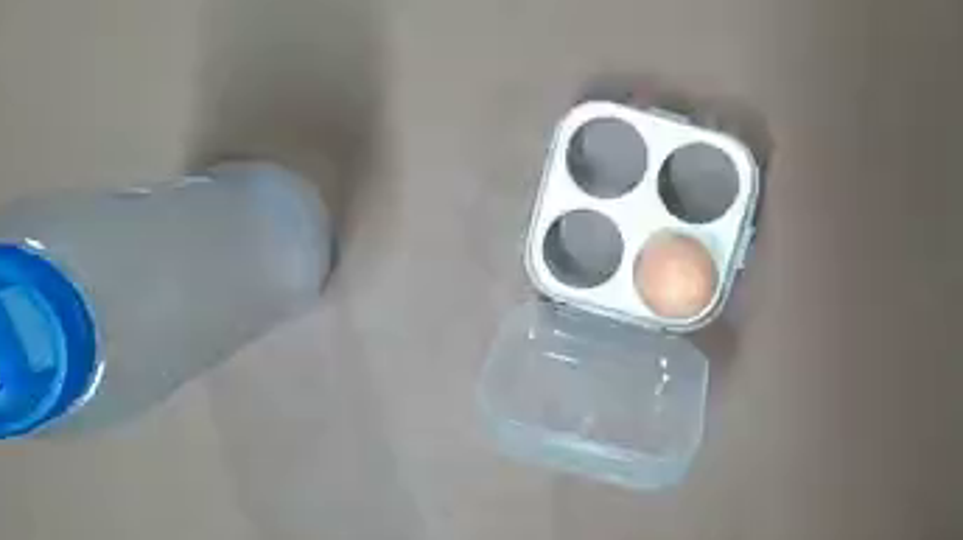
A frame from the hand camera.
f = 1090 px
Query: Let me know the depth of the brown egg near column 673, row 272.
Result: 0.528 m
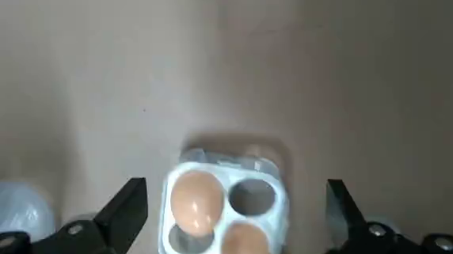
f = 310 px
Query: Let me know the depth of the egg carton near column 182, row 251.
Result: 0.267 m
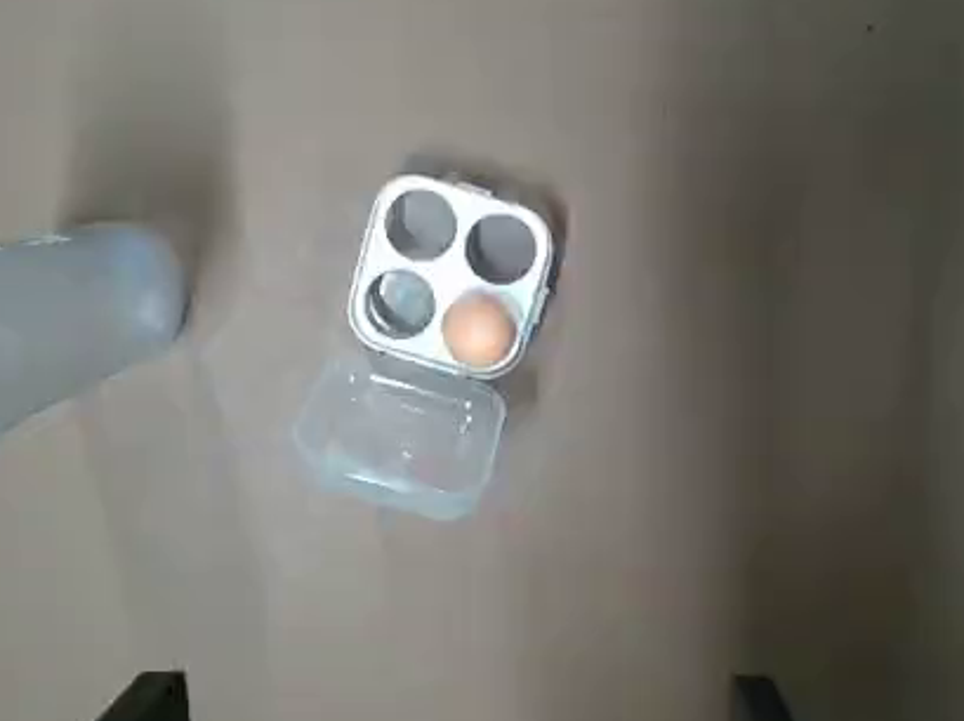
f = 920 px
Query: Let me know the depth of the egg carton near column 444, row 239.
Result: 0.529 m
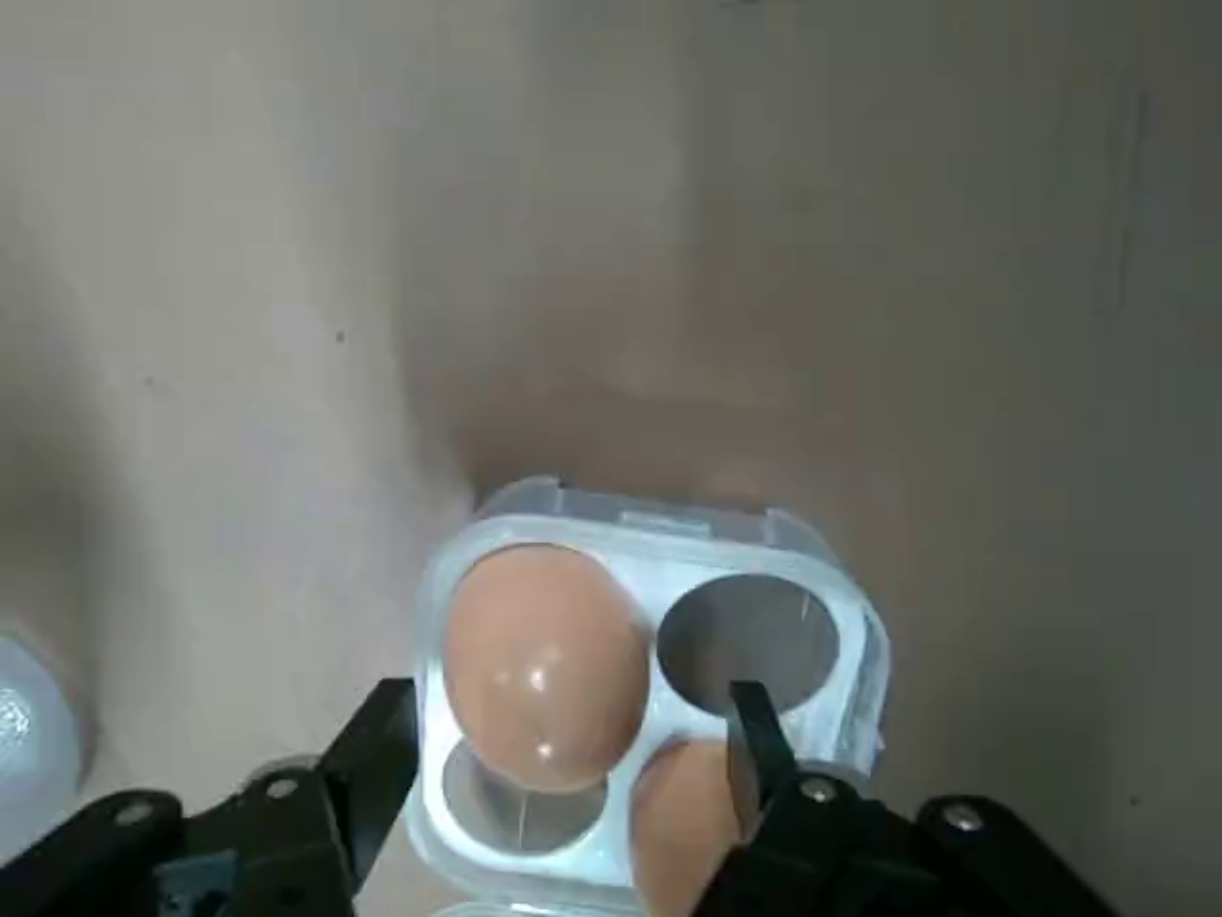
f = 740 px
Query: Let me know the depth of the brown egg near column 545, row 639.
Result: 0.135 m
